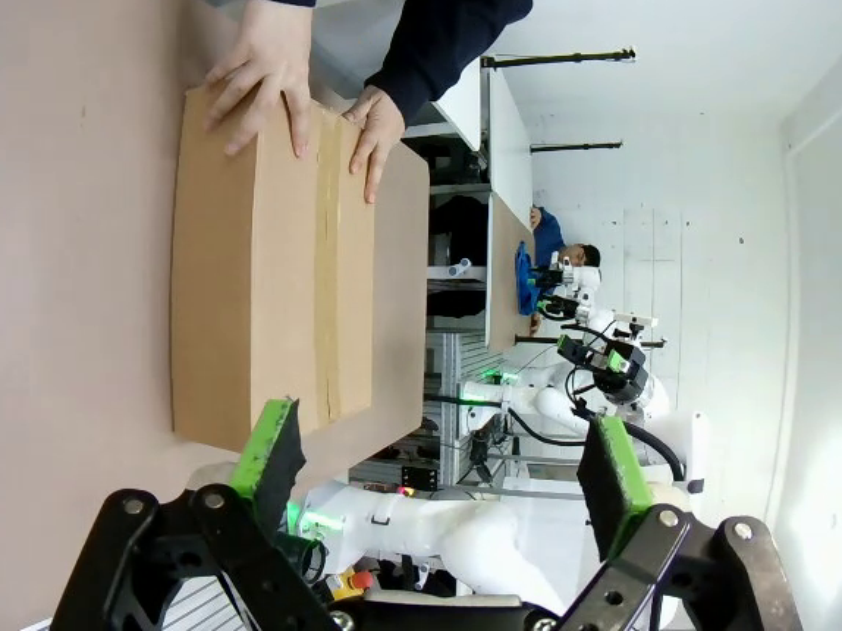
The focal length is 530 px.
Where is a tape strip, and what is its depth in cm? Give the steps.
Position in the image: (332, 138)
Opposite edges: (326, 421), (328, 115)
Span in the image = sqrt((328 - 326)^2 + (421 - 115)^2) = 306 px
Actual span: about 33.4 cm
Depth = focal length * actual span / span in the image = 530 * 33.4 / 306 = 57.8 cm
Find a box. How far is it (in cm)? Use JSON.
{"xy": [273, 226], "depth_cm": 47.5}
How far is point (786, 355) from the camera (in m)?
2.80
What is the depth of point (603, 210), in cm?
341.1
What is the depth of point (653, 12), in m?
2.15
